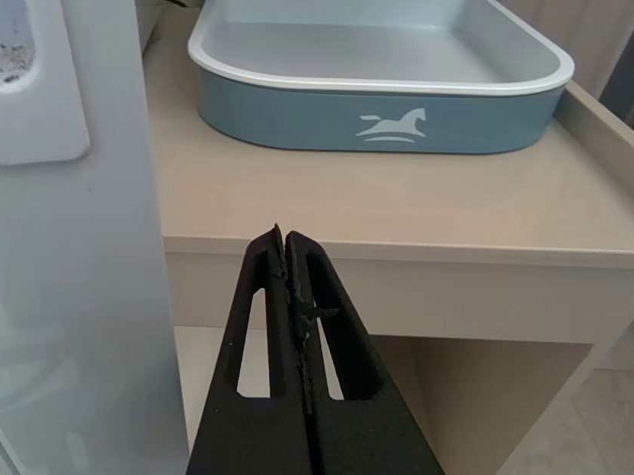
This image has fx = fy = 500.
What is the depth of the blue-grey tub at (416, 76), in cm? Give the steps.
Real size ≈ 30.4 cm
Edges: (202, 76), (571, 76)
Size in the image = 571 - 202 = 369 px
Depth = focal length · real size / size in the image = 500 · 30.4 / 369 = 41.2 cm
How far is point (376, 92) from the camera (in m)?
0.382
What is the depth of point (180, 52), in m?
0.585
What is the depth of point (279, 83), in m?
0.384
